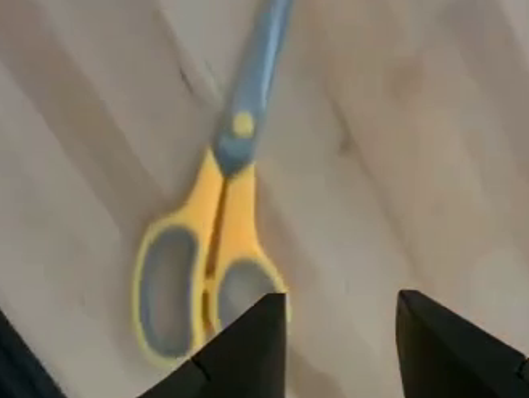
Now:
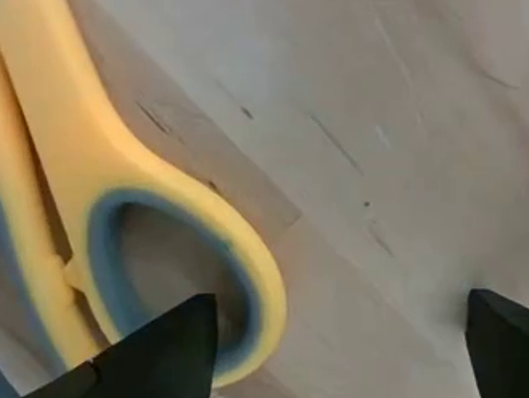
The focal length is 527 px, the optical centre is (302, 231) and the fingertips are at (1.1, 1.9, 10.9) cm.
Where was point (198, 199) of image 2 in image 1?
[276, 268]
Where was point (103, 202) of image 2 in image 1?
[236, 260]
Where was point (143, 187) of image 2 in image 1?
[256, 259]
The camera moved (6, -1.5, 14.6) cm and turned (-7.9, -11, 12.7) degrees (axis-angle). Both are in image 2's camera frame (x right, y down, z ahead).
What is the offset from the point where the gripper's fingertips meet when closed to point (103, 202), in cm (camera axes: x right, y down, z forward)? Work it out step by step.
Same point in image 1: (236, 260)
Lens distortion: small
Without the rotation = (236, 260) rotated by (7.9, 11, -12.7) degrees = (337, 190)
Shift in x = 337 − 103 = 234 px
Pixels from centre = 337 − 302 = 35 px
Depth = (focal length × move right − pixels from centre × move ahead) ÷ shift = (527 × 6 − 35 × 14.6) ÷ 234 = (3162 − 511) ÷ 234 = 2651 ÷ 234 = 11.3 cm
Right of the camera = (x − centre x) × depth ÷ focal length = (103 − 302) × 11.3 ÷ 527 = -4.3 cm
Down from the camera = (y − centre y) × depth ÷ focal length = (202 − 231) × 11.3 ÷ 527 = -0.6 cm
From the fingertips = (right, down, depth) − fingertips = (-4.3, -0.6, 11.3) − (1.1, 1.9, 10.9) = (-5.4, -2.5, 0.4) cm
Between the fingers? no
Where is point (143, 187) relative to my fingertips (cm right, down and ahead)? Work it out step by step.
Same point in image 1: (256, 259)
Lens distortion: small
Without the rotation = (256, 259) rotated by (7.9, 11, -12.7) degrees = (356, 185)
Shift in x = 356 − 143 = 213 px
Pixels from centre = 356 − 302 = 54 px
Depth = (focal length × move right − pixels from centre × move ahead) ÷ shift = (527 × 6 − 54 × 14.6) ÷ 213 = (3162 − 788.4) ÷ 213 = 2373.6 ÷ 213 = 11.1 cm
Right of the camera = (x − centre x) × depth ÷ focal length = (143 − 302) × 11.1 ÷ 527 = -3.3 cm
Down from the camera = (y − centre y) × depth ÷ focal length = (187 − 231) × 11.1 ÷ 527 = -0.9 cm
From the fingertips = (right, down, depth) − fingertips = (-3.3, -0.9, 11.1) − (1.1, 1.9, 10.9) = (-4.4, -2.8, 0.2) cm
Between the fingers? no
